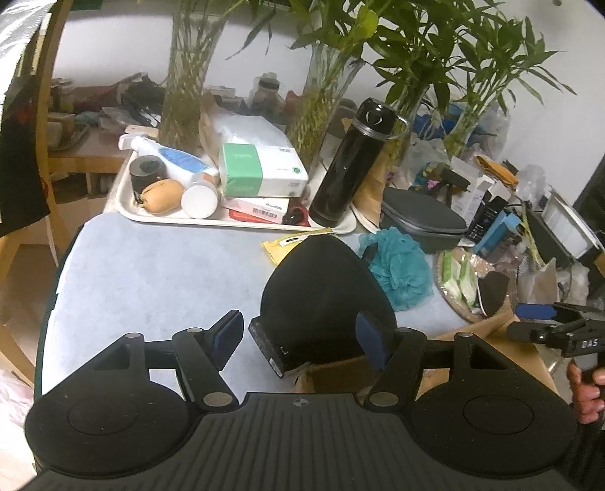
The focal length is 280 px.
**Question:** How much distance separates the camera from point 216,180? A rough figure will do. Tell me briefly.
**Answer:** The depth is 41 cm.

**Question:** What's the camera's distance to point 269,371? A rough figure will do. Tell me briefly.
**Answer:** Somewhere near 29 cm.

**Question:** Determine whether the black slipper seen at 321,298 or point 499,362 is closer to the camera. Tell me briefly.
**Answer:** Point 499,362, by the look of it.

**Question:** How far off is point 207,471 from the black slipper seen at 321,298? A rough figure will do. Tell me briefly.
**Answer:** roughly 21 cm

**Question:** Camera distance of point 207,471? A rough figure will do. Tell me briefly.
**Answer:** Around 4 cm.

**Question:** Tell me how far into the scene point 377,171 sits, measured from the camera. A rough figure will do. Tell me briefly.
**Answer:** Roughly 50 cm from the viewpoint.

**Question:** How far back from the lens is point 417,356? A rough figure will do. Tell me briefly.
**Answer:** Roughly 8 cm.

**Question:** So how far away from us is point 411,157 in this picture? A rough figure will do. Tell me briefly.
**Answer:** That's 70 cm.

